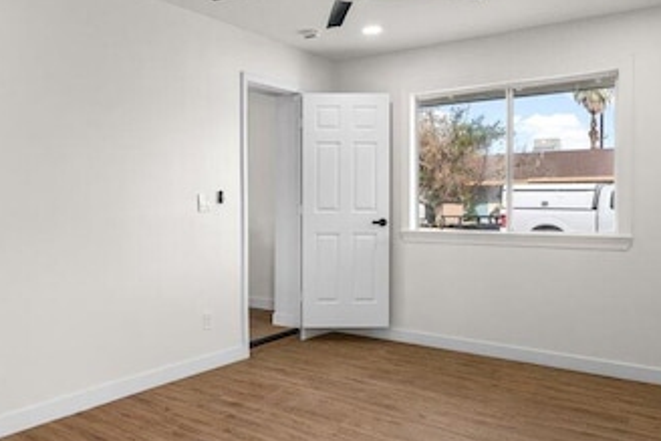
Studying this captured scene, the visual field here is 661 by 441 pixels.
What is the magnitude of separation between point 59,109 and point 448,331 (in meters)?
3.63

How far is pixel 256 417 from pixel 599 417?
1.98 meters

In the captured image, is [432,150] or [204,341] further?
[432,150]

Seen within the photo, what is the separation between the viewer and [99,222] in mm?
3439

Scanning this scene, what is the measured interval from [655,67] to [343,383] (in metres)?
3.05

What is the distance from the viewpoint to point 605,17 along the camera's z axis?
4.71 metres

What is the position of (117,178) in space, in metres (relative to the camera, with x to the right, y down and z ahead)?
(-1.35, -0.27, 3.56)

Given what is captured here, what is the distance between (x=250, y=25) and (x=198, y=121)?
916 millimetres

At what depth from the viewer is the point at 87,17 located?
10.9 feet

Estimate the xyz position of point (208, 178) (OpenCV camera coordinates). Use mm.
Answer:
(-924, -316, 4309)

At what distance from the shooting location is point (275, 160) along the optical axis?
6149mm

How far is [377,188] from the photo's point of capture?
17.7 feet

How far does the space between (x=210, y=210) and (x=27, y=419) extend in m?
1.93

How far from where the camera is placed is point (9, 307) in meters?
2.93

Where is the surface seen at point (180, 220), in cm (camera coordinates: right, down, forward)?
(-107, 0, 406)

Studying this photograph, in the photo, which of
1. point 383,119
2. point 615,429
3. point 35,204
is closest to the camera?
point 35,204

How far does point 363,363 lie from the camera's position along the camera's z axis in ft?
15.4

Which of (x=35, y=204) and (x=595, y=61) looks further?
(x=595, y=61)

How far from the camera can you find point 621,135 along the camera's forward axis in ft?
15.4

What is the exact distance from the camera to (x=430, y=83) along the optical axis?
211 inches

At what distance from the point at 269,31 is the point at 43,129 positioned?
2190 mm

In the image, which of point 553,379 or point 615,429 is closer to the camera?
point 615,429

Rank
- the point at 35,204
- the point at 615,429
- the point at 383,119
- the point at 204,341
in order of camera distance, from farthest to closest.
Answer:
the point at 383,119 > the point at 204,341 > the point at 615,429 > the point at 35,204
